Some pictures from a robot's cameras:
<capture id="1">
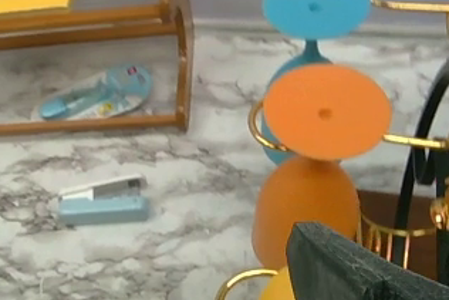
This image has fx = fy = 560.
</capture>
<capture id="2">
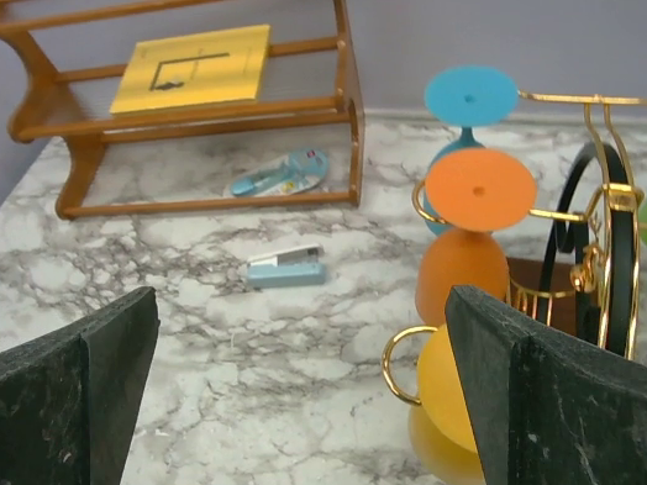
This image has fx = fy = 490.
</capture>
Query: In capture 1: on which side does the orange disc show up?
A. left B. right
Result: B
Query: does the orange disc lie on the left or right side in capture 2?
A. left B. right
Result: B
